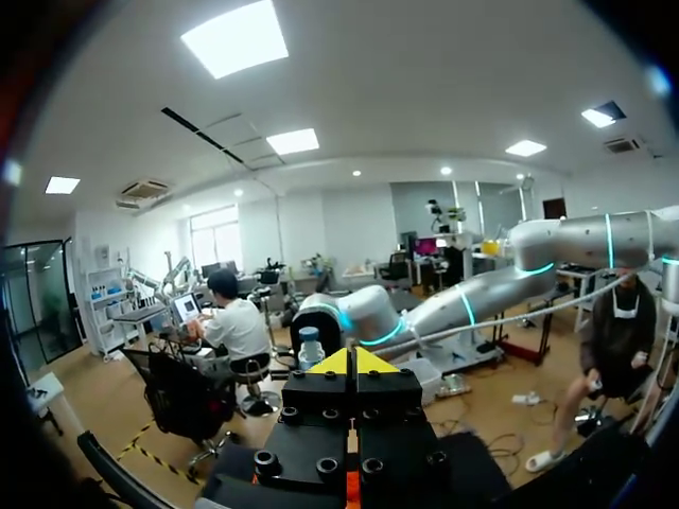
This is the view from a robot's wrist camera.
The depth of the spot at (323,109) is 1.87 m.
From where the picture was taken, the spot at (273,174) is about 3.39 m away.
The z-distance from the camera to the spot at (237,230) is 5.04 m.
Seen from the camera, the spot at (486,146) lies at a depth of 2.83 m.
